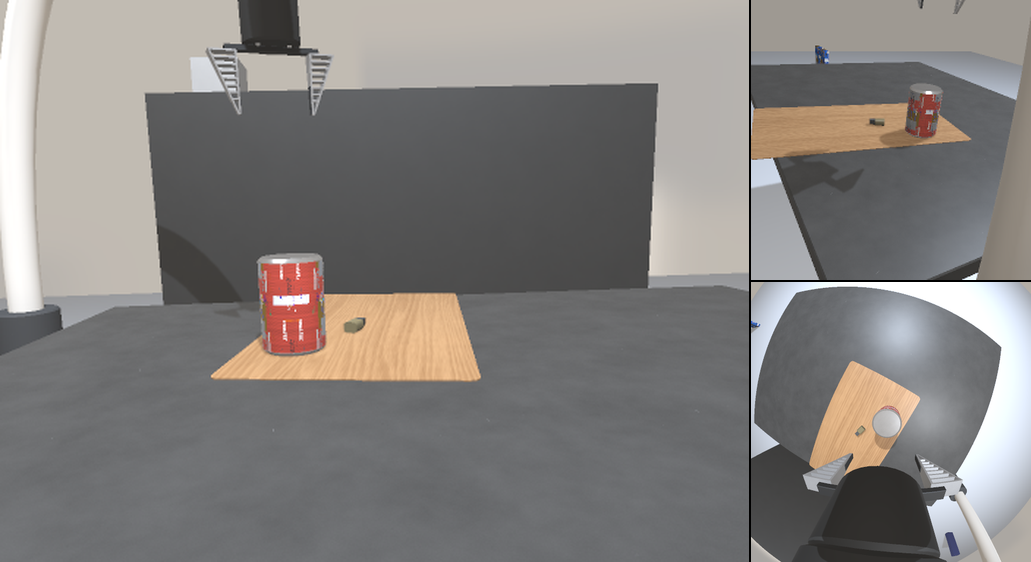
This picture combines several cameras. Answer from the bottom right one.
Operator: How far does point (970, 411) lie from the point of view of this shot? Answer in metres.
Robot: 0.403
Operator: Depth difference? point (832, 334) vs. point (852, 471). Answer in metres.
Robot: 0.285
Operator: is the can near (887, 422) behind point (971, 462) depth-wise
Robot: no
